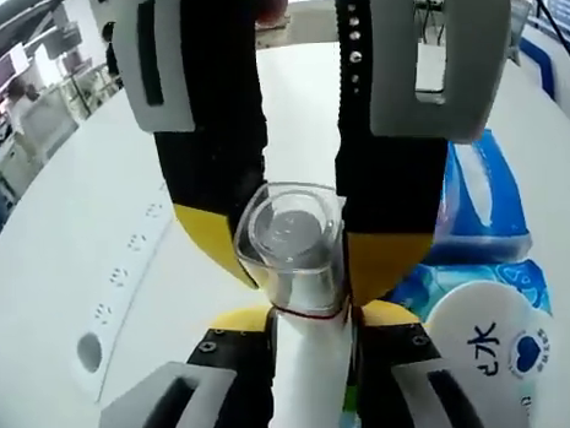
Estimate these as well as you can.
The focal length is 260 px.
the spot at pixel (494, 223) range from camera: 11.3 centimeters
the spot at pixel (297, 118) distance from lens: 31.5 centimeters
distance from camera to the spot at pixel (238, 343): 7.7 centimeters
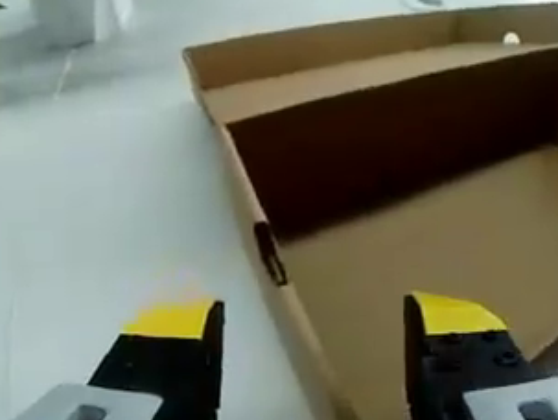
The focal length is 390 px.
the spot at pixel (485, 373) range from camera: 7.1 centimeters
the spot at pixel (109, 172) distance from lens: 28.8 centimeters
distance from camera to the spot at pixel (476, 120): 25.2 centimeters
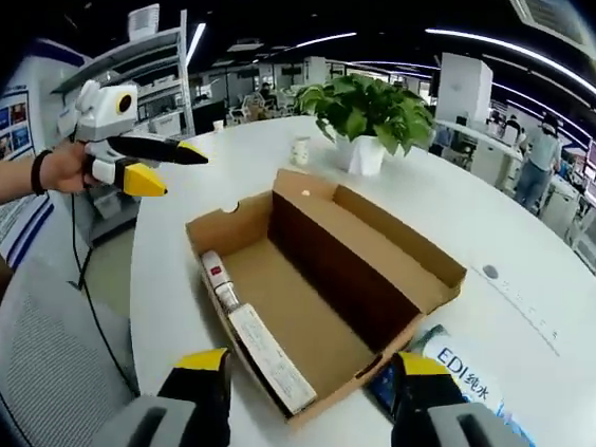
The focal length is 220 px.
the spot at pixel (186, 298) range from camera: 29.5 centimeters
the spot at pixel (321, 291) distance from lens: 29.8 centimeters
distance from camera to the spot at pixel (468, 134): 228.0 centimeters
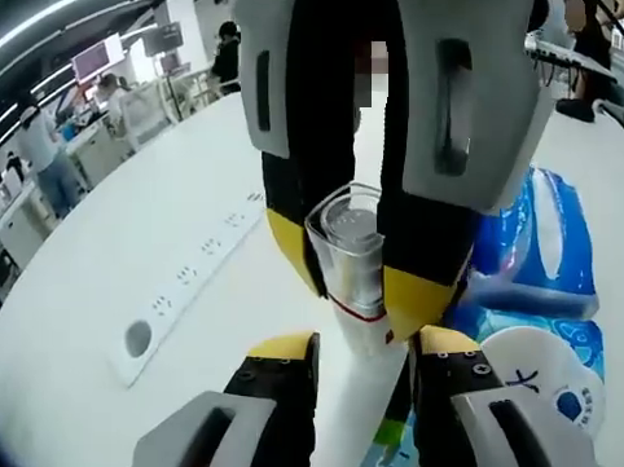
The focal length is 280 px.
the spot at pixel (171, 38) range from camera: 248.7 centimeters
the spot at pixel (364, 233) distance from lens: 8.0 centimeters
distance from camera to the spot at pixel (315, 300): 20.8 centimeters
